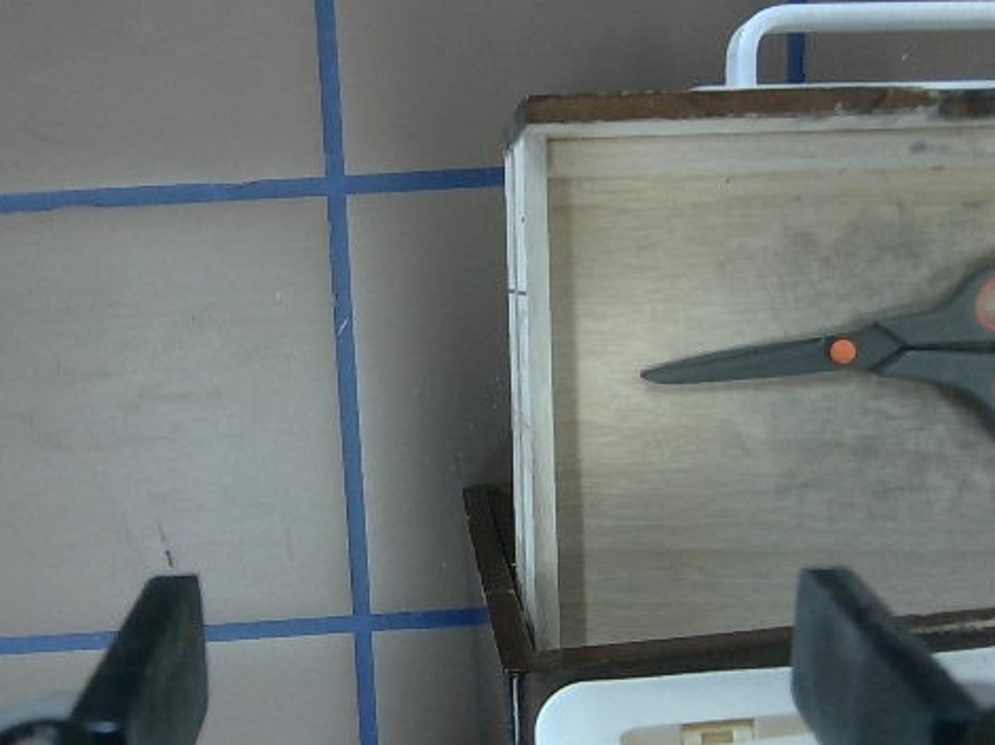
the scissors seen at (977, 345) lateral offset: Right by 206 millimeters
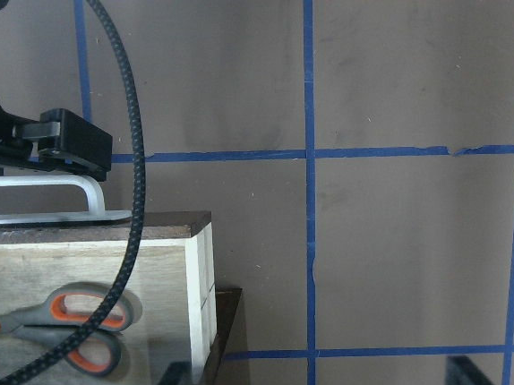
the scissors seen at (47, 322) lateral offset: Left by 200 millimeters
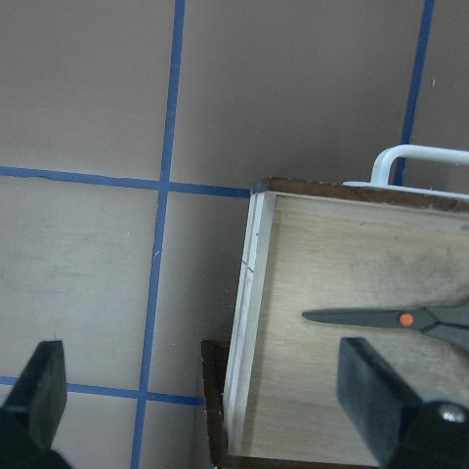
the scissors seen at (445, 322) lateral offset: Right by 203 millimeters
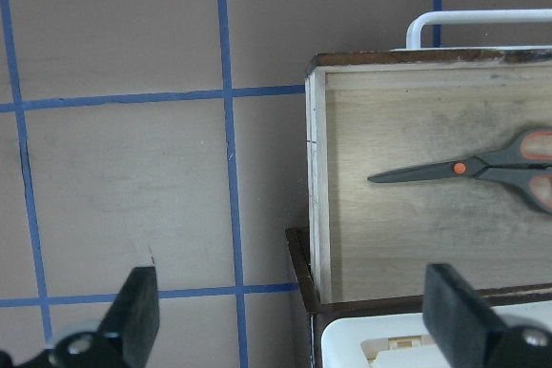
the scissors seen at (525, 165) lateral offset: Right by 222 millimeters
